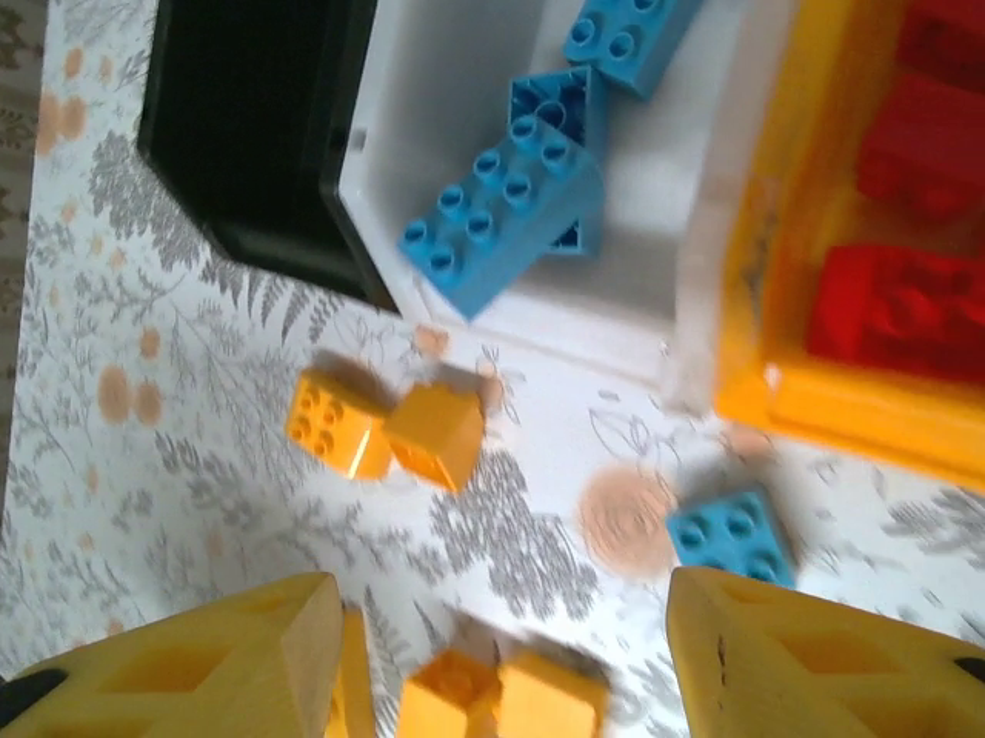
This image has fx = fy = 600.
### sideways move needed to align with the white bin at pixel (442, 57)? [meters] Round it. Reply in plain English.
Lining my fingers up with the white bin at pixel (442, 57) takes a sideways move of 0.02 m left.

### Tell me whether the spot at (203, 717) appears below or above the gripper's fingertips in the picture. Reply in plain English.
In the picture, the spot at (203, 717) is below the gripper's fingertips.

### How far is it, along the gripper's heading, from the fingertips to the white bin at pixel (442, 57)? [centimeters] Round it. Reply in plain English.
The axial distance from the jaws to the white bin at pixel (442, 57) is 15 cm.

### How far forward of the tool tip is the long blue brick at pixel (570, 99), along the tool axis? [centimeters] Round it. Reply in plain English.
Measured along the approach axis, the fingertips are short of the long blue brick at pixel (570, 99) by 16 cm.

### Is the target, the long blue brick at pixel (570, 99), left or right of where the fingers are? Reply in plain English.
Relative to the gripper, the long blue brick at pixel (570, 99) is on the right.

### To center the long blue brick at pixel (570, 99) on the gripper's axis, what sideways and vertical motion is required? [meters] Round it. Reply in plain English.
Aligning the claw with the long blue brick at pixel (570, 99) in the end effector's frame takes 0.03 m right and 0.07 m up.

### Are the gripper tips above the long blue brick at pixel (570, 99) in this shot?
No.

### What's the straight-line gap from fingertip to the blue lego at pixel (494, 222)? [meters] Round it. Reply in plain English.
The distance from the fingertips to the blue lego at pixel (494, 222) is 0.12 m.

